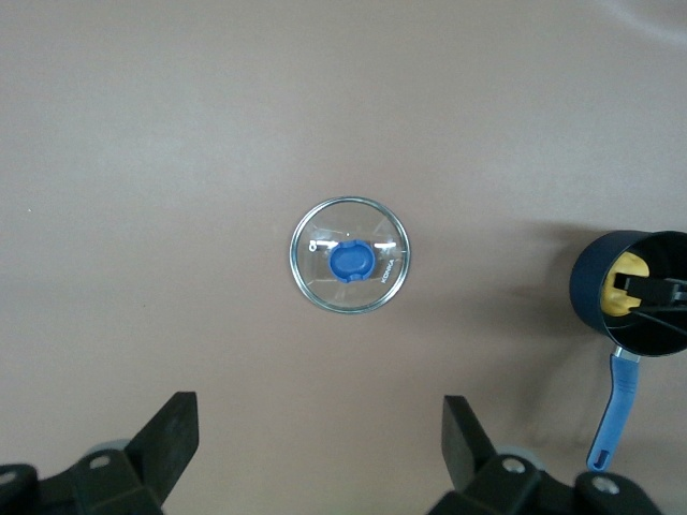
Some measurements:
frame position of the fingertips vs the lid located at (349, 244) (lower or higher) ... lower
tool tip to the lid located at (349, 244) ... 410 mm
